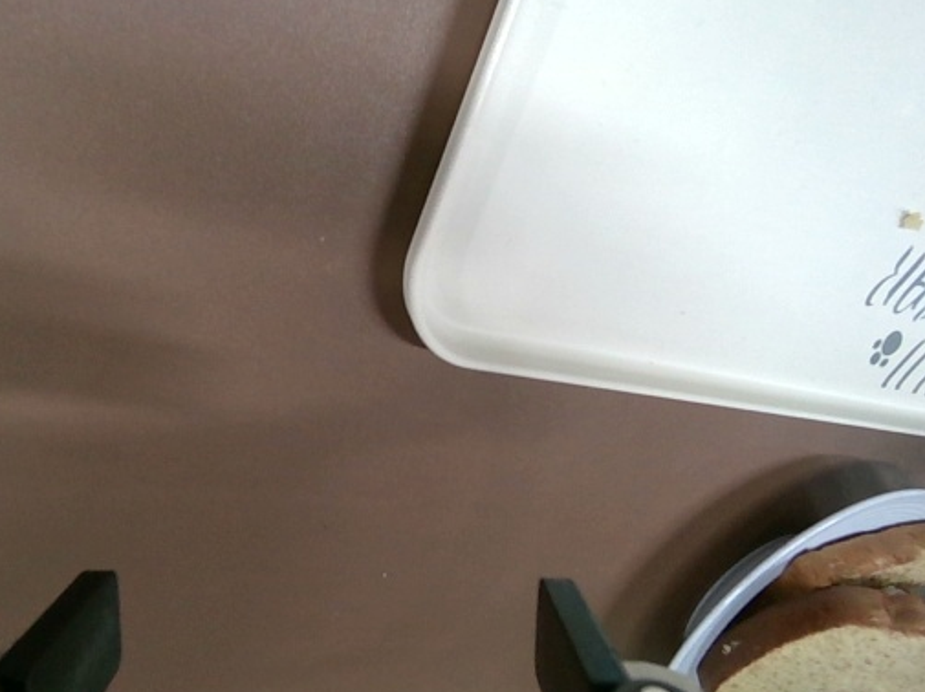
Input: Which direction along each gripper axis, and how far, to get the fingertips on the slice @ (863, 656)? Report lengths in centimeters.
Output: 23.7cm to the right, 9.6cm down, 15.4cm forward.
